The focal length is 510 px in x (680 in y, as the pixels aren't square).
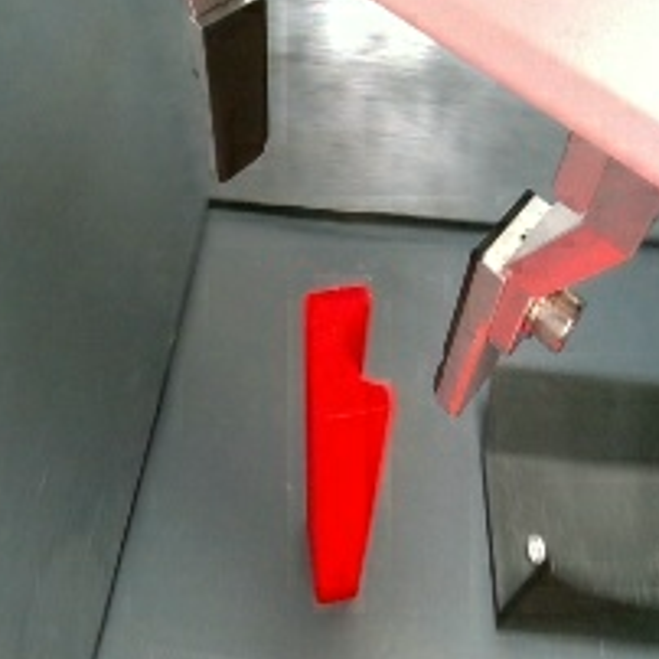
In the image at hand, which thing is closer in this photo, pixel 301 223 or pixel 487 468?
pixel 487 468

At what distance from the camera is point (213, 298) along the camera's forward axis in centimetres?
37.0

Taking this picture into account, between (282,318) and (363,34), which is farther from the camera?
(363,34)

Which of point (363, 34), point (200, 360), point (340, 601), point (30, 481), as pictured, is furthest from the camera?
point (363, 34)

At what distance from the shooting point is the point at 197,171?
40.2 cm

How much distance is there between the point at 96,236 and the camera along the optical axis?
1.024 ft

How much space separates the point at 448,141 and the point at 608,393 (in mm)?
177

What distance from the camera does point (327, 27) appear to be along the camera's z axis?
38.9cm

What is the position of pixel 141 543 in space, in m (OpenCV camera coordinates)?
(-0.108, 0.092, 0.284)

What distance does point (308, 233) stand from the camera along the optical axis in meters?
0.403

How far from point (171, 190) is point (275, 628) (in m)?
0.240

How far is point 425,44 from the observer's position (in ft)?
1.271

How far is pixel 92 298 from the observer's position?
30.0cm

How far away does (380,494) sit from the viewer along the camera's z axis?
0.304 meters

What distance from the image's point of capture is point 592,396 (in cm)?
30.5

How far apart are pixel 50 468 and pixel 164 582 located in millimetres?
77

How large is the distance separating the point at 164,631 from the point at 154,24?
1.073ft

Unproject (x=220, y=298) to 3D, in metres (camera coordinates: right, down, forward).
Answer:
(-0.080, -0.017, 0.370)

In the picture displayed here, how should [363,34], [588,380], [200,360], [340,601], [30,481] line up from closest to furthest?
[30,481], [340,601], [588,380], [200,360], [363,34]

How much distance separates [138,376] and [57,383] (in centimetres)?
5.2

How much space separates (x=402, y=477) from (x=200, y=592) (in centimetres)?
12.8

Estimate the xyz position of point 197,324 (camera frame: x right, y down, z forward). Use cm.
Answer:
(-9.4, -0.2, 35.8)

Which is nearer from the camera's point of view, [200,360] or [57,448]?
[57,448]
